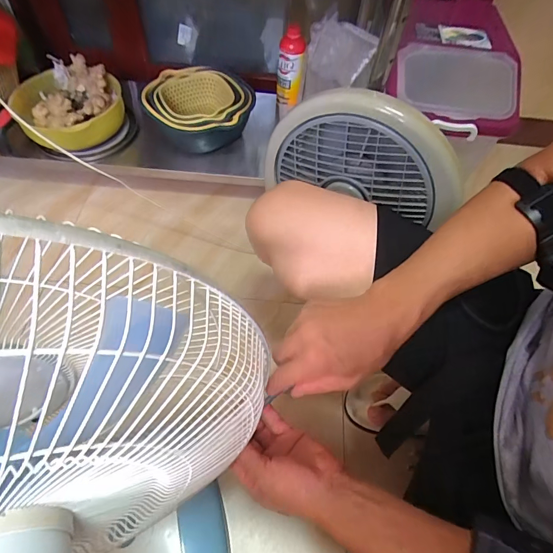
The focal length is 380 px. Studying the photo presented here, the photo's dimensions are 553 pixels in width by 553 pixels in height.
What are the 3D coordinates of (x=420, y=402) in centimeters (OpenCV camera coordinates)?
(16.6, 14.6, 43.5)

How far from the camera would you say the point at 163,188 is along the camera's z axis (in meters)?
0.902

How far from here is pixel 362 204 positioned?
1.546 ft

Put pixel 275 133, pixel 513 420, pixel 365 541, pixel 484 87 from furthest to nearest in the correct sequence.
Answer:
1. pixel 484 87
2. pixel 275 133
3. pixel 513 420
4. pixel 365 541

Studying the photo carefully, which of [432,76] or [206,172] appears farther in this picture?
[206,172]

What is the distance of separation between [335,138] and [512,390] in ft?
1.386

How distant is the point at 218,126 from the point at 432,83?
1.427 ft

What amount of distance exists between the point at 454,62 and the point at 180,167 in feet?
1.932

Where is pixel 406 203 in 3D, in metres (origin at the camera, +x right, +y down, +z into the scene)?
(0.211, -0.119, 0.607)

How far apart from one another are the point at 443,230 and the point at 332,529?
0.951 feet

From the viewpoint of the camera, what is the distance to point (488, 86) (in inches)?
30.61

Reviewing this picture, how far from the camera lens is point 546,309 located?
15.90 inches

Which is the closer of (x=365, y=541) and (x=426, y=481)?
(x=365, y=541)

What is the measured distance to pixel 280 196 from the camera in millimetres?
469

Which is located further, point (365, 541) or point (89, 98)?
point (89, 98)

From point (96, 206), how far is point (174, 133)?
0.923 ft

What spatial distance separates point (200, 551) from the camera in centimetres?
50.9

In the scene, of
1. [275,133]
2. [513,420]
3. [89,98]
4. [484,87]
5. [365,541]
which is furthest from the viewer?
[89,98]

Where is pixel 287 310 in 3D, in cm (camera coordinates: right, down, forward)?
(2.2, 6.7, 75.4)

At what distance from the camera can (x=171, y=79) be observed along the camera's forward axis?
34.49 inches

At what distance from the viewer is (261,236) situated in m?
0.463

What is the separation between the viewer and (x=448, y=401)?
402mm

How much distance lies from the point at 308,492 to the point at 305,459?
0.116 ft
